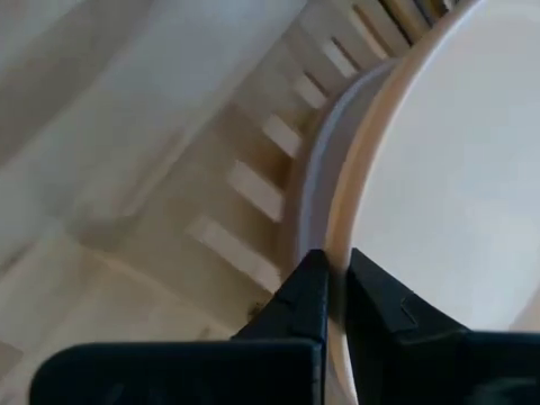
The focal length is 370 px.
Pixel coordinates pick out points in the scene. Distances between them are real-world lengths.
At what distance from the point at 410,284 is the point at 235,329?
0.067 metres

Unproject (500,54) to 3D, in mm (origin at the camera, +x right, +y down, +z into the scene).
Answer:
(83, -54, 125)

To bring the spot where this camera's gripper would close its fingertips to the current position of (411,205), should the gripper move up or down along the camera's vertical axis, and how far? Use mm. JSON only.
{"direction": "up", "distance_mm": 18}

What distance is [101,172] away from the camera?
0.275 meters

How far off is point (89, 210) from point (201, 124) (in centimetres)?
11.2

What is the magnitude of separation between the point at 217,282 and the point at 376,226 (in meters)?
0.060

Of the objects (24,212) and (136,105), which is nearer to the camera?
(24,212)

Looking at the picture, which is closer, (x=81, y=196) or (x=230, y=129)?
(x=230, y=129)

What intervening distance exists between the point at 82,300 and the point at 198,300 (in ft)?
0.564

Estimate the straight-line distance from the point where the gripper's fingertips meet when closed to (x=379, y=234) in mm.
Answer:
22

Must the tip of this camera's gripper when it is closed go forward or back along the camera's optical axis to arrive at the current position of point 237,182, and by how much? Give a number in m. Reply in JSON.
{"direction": "forward", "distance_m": 0.034}

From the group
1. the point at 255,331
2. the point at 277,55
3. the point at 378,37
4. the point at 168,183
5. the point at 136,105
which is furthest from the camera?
the point at 136,105

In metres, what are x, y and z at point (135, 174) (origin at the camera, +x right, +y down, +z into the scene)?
(-0.102, -0.021, 0.287)

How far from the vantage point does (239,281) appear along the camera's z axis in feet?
0.454

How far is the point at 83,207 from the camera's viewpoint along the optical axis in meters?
0.268

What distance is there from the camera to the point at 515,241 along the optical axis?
0.529 ft

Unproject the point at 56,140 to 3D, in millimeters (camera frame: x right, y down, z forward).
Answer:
(-147, -43, 263)

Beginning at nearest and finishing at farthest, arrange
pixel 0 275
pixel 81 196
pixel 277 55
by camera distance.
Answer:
pixel 277 55, pixel 0 275, pixel 81 196

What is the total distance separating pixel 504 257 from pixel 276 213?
10.9 centimetres

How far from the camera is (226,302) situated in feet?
0.443

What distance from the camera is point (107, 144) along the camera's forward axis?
0.279 metres

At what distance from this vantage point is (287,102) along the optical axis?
0.156 meters

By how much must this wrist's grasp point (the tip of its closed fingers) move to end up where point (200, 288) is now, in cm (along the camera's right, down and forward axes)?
(-4.4, 1.2, 2.3)

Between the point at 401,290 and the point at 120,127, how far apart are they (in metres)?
0.263

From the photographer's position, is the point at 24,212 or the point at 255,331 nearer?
the point at 255,331

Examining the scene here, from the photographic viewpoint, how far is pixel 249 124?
0.147m

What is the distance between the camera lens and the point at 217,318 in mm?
133
